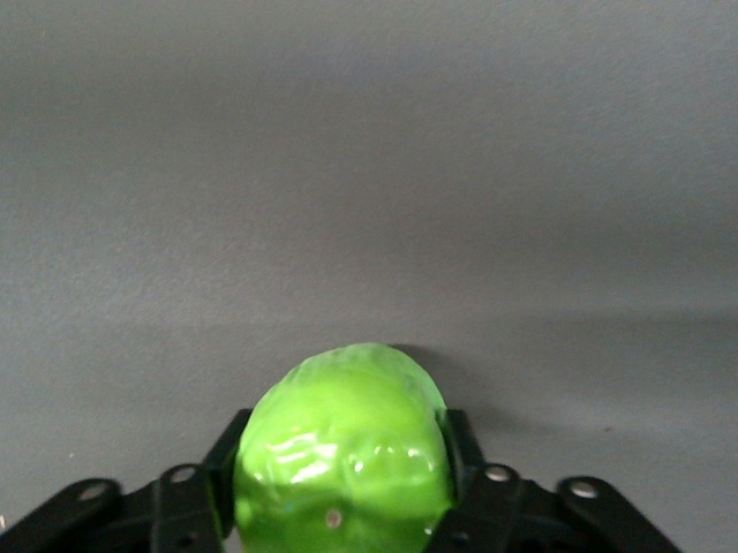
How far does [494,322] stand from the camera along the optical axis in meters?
0.171

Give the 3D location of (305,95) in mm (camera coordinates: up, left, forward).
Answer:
(74, 27, 179)

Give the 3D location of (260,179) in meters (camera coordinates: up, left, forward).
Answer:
(0.040, 0.045, 0.178)

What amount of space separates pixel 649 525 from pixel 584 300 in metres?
0.092

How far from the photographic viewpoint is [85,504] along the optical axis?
10.0 centimetres

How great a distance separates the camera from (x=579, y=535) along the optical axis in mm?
96

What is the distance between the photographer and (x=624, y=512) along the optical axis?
0.095 metres

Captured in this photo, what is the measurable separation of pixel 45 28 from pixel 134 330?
0.133 m

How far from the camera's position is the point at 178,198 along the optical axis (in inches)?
7.10

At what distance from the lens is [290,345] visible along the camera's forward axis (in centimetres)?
17.5

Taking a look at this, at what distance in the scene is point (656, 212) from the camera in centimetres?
16.9

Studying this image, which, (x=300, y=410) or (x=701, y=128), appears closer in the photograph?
(x=300, y=410)

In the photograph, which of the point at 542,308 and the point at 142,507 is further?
the point at 542,308

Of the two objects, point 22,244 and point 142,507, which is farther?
point 22,244

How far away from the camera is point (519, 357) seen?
170mm

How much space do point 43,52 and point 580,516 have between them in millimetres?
251

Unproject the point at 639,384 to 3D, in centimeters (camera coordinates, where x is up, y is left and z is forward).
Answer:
(-4.0, -10.1, 16.7)

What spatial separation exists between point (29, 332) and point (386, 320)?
14.8 centimetres

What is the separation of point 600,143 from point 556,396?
0.099 m

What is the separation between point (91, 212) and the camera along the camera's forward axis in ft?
0.598

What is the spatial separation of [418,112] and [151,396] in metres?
0.156
